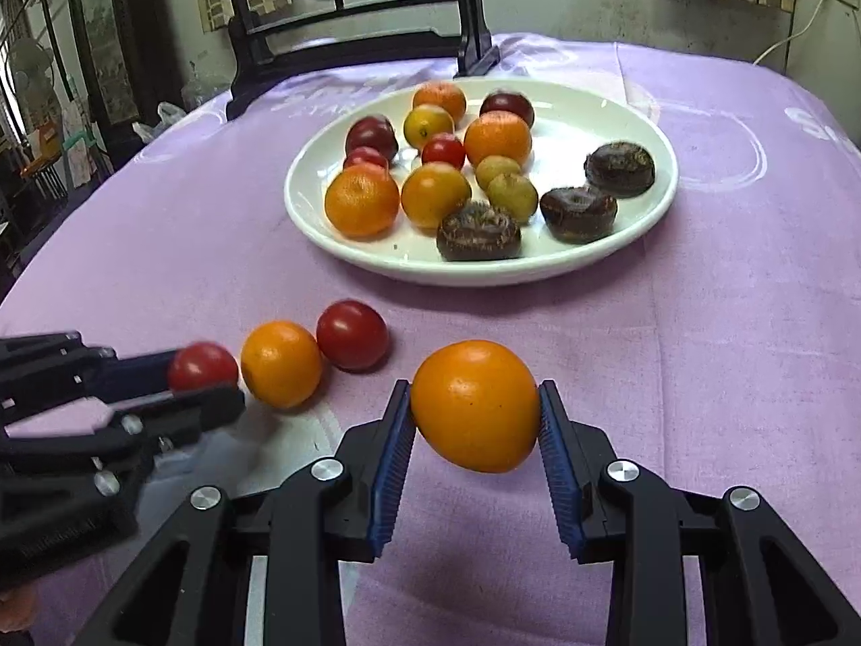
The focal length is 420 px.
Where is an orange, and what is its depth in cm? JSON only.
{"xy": [476, 407], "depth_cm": 10.2}
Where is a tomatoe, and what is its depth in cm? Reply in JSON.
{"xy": [352, 334], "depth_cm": 16.9}
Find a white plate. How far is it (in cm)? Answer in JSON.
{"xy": [573, 121], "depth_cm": 31.0}
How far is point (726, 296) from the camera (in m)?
0.186
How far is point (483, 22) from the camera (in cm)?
41.5
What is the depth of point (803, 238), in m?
0.205
